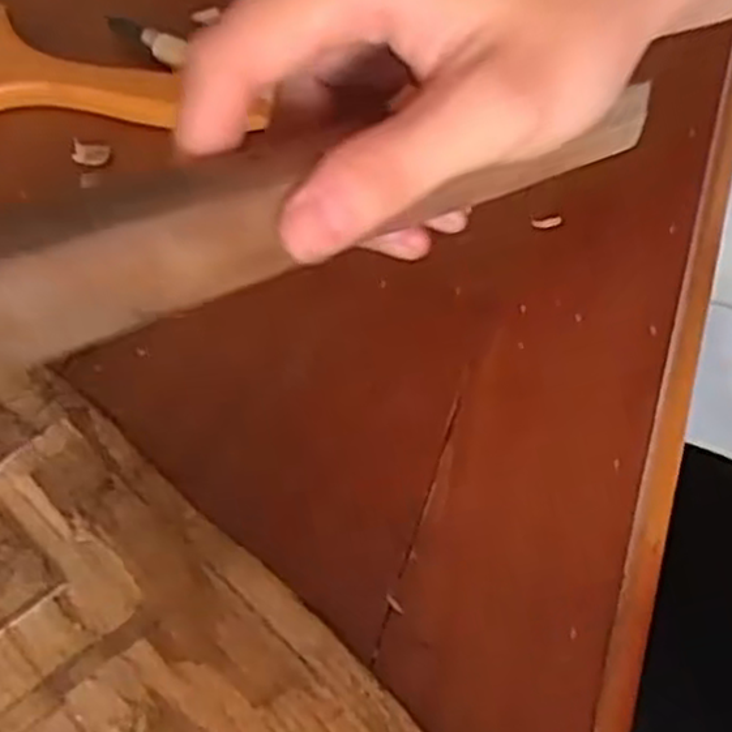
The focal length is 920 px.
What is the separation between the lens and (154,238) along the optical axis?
0.697ft

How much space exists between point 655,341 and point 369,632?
0.481 feet

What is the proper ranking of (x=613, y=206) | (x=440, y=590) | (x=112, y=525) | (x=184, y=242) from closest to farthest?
1. (x=184, y=242)
2. (x=112, y=525)
3. (x=440, y=590)
4. (x=613, y=206)

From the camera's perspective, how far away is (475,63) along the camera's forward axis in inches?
9.30

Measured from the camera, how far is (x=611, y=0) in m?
0.248

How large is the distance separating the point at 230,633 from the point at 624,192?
0.239m

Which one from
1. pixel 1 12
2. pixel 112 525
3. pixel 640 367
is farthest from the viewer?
pixel 1 12

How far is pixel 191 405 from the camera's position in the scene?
304 mm

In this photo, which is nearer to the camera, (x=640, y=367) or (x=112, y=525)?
(x=112, y=525)

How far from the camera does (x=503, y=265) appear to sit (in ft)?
1.139

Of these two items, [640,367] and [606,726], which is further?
[640,367]

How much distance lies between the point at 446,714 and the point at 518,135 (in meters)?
0.157

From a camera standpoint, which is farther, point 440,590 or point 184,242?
point 440,590

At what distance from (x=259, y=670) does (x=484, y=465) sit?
0.362ft

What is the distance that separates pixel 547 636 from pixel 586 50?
16.0 centimetres

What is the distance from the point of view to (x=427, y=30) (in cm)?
23.9

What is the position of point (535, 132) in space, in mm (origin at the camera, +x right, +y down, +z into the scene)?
(44, -58, 243)

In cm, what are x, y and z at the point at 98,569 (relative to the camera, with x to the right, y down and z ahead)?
(-7.0, 5.4, 23.8)

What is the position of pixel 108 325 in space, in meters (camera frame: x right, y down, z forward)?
(-0.057, -0.008, 0.214)

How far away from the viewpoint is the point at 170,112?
0.388m

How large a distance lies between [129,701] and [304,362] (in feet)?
0.445

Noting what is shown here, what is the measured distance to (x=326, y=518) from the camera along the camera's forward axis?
28.7cm

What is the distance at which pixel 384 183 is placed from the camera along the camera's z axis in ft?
0.770
